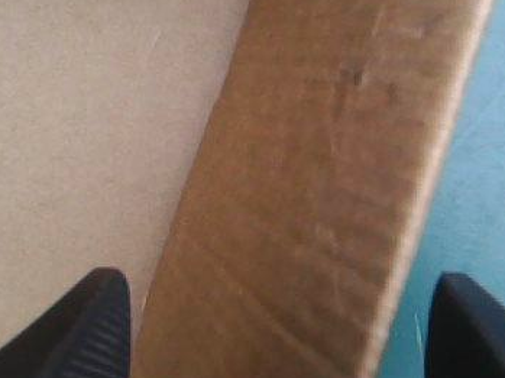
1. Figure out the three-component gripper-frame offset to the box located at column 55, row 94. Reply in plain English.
I'd say 0.067m left, 0.007m up and 0.105m forward.
